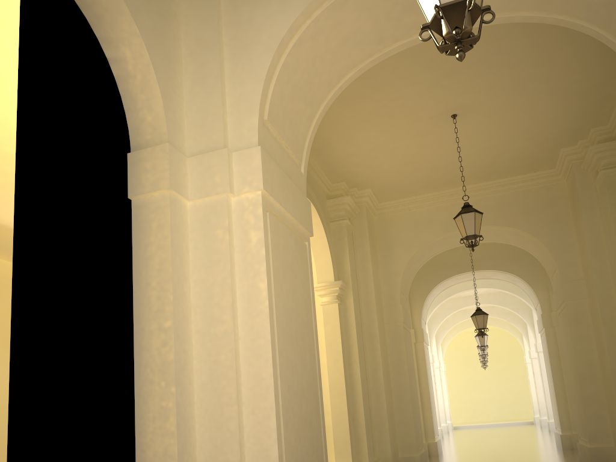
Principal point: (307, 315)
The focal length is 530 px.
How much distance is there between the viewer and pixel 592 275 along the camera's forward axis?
10765mm

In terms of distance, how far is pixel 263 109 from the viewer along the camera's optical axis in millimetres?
5012

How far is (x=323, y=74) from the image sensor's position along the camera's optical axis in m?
5.81

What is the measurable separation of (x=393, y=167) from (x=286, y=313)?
24.0 ft

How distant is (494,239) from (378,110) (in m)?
5.87

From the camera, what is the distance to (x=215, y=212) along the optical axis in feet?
15.7

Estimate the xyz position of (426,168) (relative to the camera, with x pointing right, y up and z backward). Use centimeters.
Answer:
(256, 319, -1143)

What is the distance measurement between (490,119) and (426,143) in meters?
1.26

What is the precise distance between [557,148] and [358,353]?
5.96 meters

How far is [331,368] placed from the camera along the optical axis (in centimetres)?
1093

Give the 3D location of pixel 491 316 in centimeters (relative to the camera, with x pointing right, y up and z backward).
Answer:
(1004, -9, -2878)

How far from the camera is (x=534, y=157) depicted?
11346 millimetres

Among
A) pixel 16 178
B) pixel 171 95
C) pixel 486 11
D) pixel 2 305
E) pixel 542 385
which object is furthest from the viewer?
pixel 542 385

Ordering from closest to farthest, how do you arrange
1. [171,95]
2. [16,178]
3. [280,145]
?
[16,178]
[171,95]
[280,145]

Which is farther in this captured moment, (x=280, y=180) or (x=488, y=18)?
(x=488, y=18)

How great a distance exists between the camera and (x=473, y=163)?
11.4m

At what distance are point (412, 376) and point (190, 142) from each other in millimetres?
9628

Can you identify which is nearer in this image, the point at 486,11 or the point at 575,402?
the point at 486,11

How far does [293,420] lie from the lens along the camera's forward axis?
4795mm

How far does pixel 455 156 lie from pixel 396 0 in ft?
19.8

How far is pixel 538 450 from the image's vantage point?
1539 cm

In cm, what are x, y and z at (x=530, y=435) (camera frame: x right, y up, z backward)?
(915, -497, -2169)

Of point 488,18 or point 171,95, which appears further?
point 488,18
